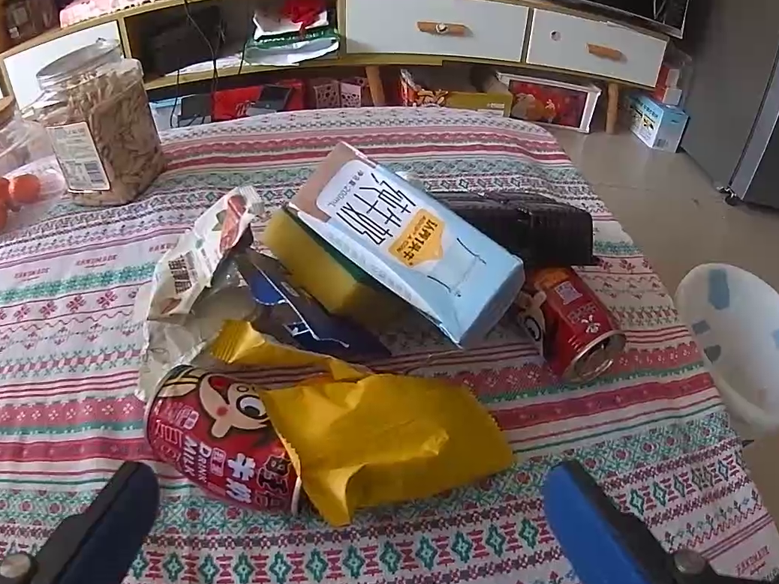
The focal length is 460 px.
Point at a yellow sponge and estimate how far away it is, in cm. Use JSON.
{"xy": [317, 268], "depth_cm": 25.8}
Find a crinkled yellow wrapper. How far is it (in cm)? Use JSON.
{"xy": [363, 438], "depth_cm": 19.0}
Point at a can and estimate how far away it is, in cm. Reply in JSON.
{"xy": [563, 315], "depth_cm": 23.8}
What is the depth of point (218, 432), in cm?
19.6
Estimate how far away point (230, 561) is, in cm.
19.7
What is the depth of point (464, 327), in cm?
19.6
